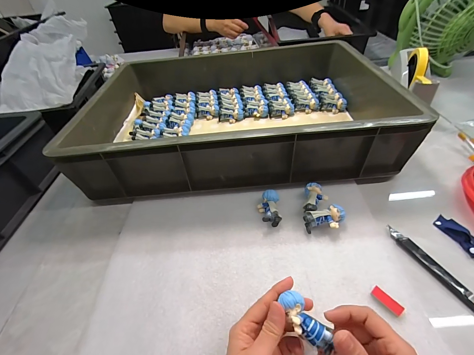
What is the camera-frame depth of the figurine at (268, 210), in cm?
38.3
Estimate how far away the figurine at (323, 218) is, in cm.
35.8
